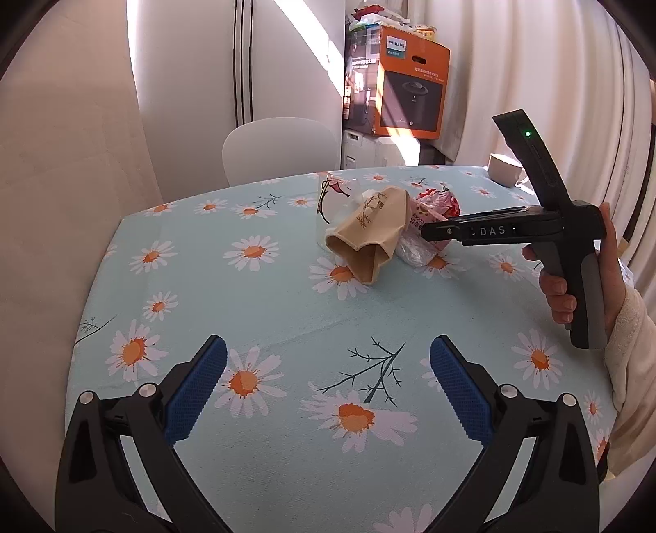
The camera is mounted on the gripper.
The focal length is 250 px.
[request] Seen through the back of a slide of this image, which side holds the white mug, right or left?
[reply] Left
[request] Suppose another picture is butted against this photo's right edge. Is the white mug nearer that shared border than the opposite edge?
[reply] Yes
[request] For someone behind the camera facing the same way, is the crumpled red-and-pink paper ball on their right-hand side?
[reply] Yes
[request] Would the centre of the photo get closer to the crumpled red-and-pink paper ball if the crumpled red-and-pink paper ball were nudged slightly leftward?
[reply] Yes
